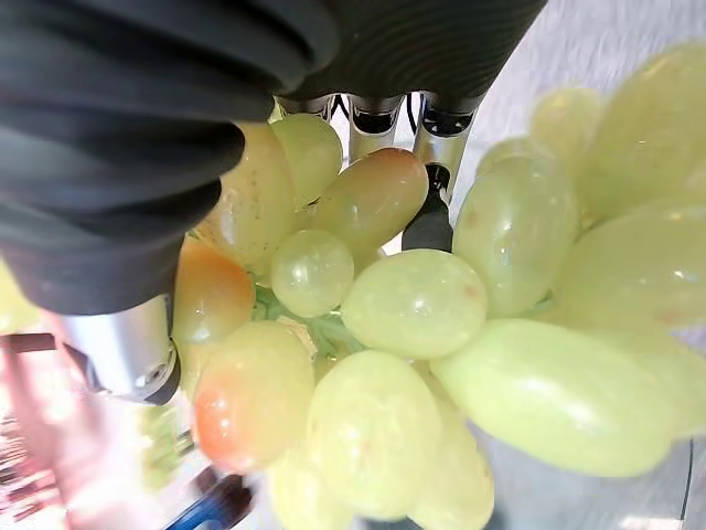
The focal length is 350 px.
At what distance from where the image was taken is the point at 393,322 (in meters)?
0.09

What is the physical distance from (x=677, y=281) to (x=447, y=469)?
0.06 meters

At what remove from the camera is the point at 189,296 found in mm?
88

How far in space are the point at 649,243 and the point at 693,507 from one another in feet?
2.63

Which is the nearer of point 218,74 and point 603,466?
point 218,74

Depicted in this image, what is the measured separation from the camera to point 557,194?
79mm

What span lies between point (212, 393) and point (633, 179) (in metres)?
0.11

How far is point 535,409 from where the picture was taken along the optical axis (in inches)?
2.76

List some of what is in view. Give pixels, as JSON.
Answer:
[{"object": "grapes", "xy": [407, 321]}]

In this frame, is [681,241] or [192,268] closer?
[681,241]

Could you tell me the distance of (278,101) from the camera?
104mm

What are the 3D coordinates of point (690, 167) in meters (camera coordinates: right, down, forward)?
(0.074, -0.025, 0.073)

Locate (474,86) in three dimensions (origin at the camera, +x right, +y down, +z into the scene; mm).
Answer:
(33, -47, 84)

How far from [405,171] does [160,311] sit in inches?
2.77

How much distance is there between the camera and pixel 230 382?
0.08 meters

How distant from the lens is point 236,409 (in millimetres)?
82

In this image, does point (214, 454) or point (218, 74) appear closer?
point (218, 74)

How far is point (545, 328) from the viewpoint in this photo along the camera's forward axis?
7.9 centimetres
